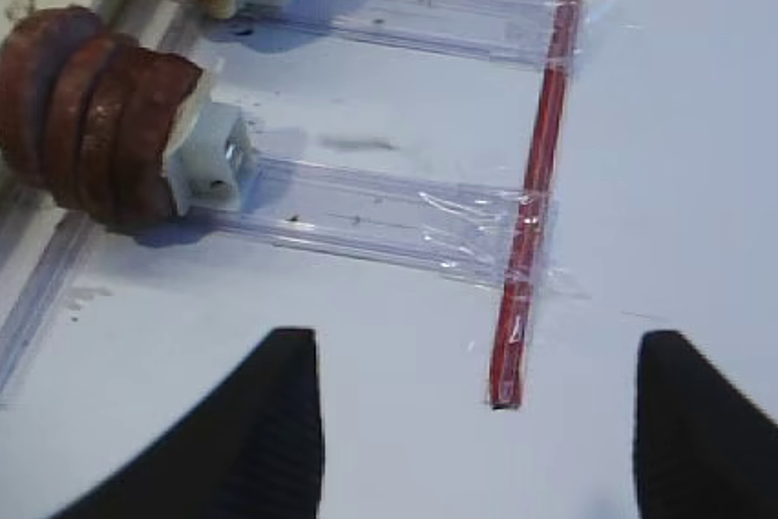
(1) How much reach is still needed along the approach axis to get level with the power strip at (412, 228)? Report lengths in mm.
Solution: I don't see the power strip anywhere in the frame.
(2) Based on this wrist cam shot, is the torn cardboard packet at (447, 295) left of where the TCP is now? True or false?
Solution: I don't see any torn cardboard packet in this image.
